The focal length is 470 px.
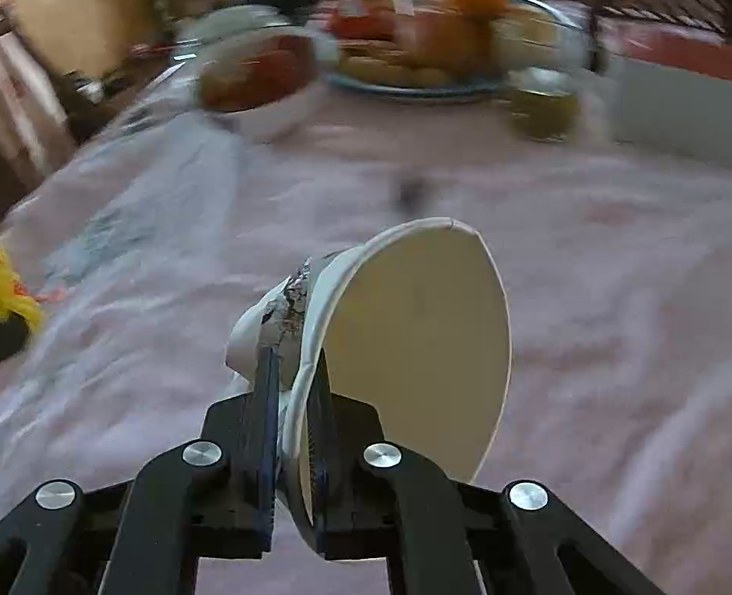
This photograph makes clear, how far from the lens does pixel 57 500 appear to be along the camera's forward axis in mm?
61

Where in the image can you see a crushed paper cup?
(412, 327)

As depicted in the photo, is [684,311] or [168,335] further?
[168,335]

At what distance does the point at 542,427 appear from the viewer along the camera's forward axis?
0.211 metres

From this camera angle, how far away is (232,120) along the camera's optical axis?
0.362 metres

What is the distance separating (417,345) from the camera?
0.158 meters

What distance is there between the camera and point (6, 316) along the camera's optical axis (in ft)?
0.477

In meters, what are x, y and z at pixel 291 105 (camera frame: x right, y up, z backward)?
(-0.058, 0.158, -0.363)

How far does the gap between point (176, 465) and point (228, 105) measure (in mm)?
395

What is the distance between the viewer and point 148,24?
6.188ft

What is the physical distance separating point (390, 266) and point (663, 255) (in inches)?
8.56

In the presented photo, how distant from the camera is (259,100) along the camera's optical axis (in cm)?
40.6

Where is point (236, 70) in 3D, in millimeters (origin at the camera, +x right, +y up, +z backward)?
(-120, 218, -405)

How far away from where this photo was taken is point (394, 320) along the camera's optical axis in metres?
0.151

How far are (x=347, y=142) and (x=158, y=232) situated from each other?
0.571ft

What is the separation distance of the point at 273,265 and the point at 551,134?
0.242 metres

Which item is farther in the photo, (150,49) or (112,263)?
(150,49)

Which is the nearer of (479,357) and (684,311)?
(479,357)
